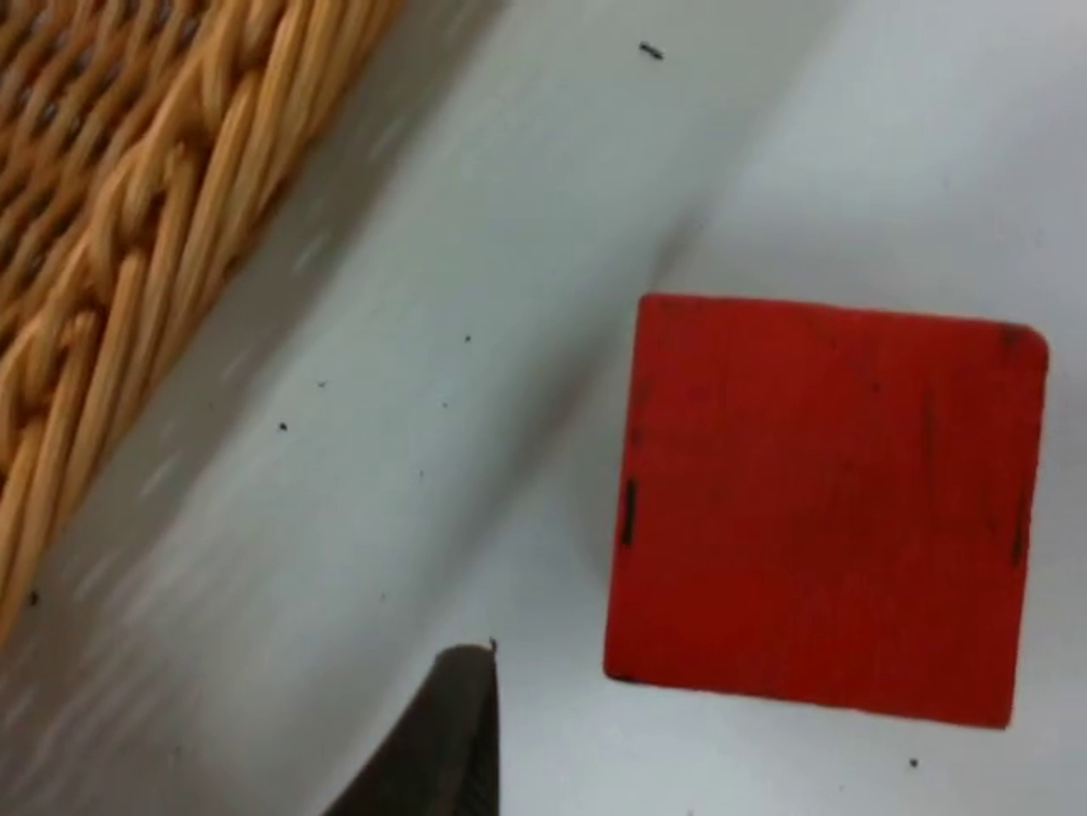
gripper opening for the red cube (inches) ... 1.9
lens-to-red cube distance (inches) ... 4.9
